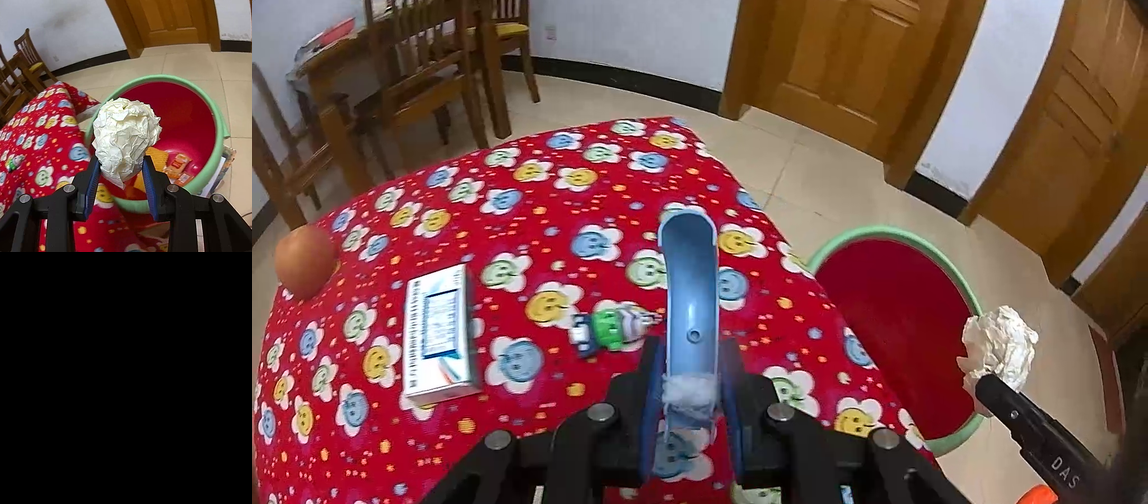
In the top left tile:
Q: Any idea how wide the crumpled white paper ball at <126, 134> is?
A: about 4.5 cm
